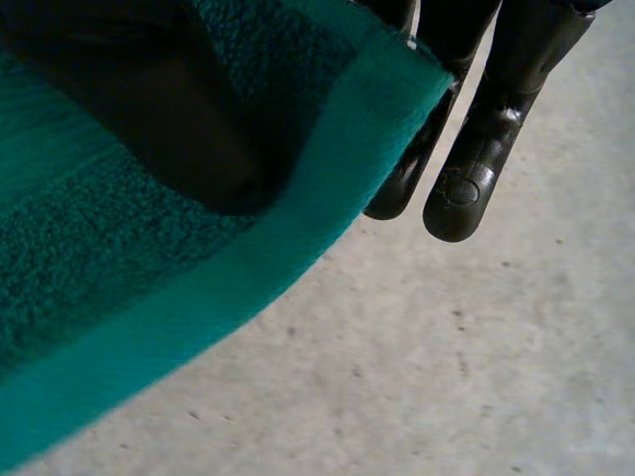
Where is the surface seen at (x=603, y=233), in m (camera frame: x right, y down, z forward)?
(0.528, -0.008, 0.785)

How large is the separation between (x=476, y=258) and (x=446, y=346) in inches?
5.88

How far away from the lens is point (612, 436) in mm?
706

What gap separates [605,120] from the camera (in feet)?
2.772

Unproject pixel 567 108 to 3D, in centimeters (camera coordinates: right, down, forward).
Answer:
(48.1, -24.9, 81.5)

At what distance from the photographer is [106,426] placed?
48.2 cm

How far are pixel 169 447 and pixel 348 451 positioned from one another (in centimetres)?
22.4

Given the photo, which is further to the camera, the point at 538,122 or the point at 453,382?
the point at 538,122

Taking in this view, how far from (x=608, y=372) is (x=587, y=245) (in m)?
0.219

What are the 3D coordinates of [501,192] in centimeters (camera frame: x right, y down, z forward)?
(31.3, -7.8, 72.6)

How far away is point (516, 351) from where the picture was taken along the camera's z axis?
0.675 m

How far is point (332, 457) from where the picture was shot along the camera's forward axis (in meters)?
0.554

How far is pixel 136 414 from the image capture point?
19.41 inches

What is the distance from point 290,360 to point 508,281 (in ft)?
1.245

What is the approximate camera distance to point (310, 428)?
0.552m

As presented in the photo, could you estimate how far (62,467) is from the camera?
462 millimetres

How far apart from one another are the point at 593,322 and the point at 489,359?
23.3 cm

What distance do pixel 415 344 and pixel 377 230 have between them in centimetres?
17.3

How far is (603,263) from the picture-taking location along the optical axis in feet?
2.531

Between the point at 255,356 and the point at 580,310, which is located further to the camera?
the point at 580,310

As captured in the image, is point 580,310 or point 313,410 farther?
point 580,310
